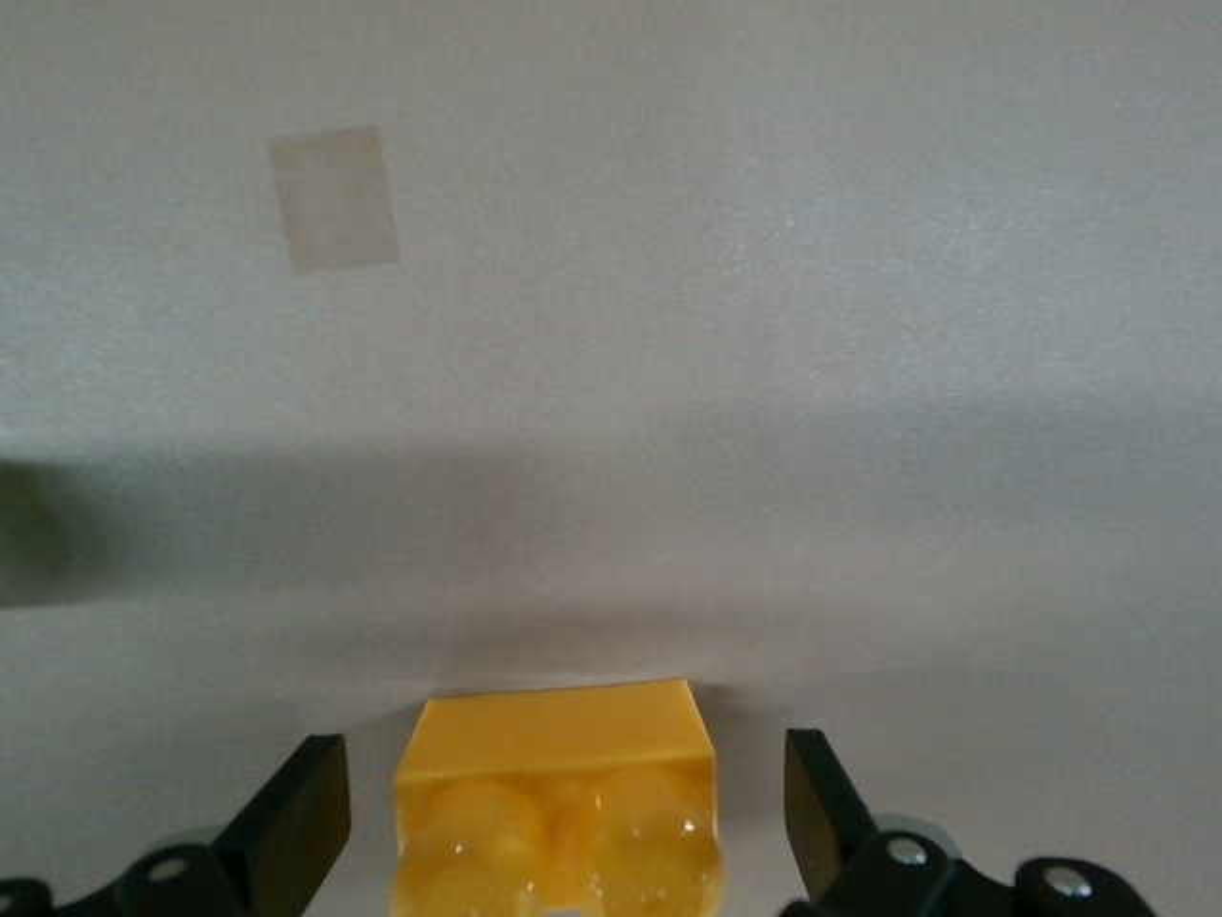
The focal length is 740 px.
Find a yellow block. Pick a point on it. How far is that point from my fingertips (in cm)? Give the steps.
Where the fingertips would meet: at (570, 746), depth ≈ 16.4 cm
Yellow block: at (541, 801), depth ≈ 14.3 cm
Forward = object depth − fingertip depth = 14.3 − 16.4 = -2.1 cm
Right of the fingertips ≈ -0.4 cm
Down from the fingertips ≈ 0.3 cm
Total distance = √(forward² + right² + down²) = √((-2.1)² + (-0.4)² + 0.3²) = 2.2 cm
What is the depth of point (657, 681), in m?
0.178
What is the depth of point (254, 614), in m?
0.169
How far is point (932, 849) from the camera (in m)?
0.103
